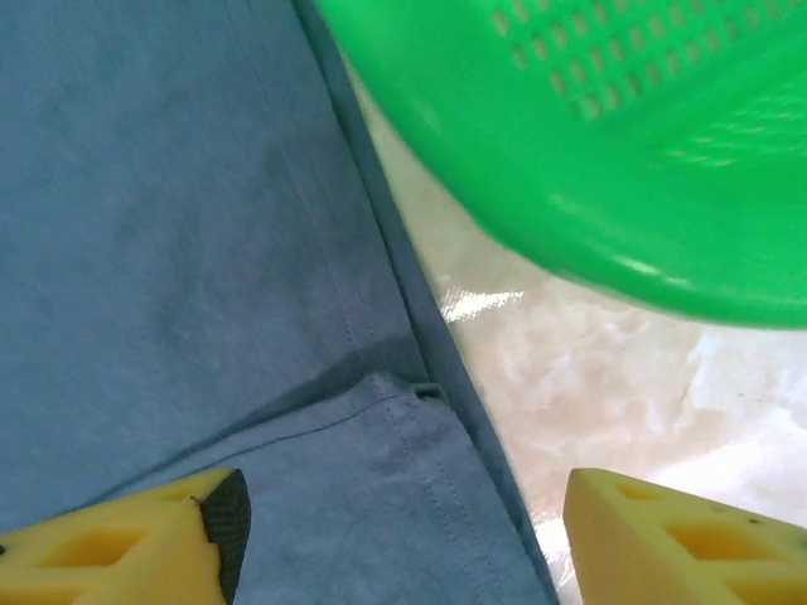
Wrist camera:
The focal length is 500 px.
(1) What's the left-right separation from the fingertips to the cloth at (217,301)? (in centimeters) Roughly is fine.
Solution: 6 to the left
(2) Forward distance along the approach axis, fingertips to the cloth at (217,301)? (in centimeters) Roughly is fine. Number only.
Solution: 7
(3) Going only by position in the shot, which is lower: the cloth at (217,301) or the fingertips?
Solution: the fingertips
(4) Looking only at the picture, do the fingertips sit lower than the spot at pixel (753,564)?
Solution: no
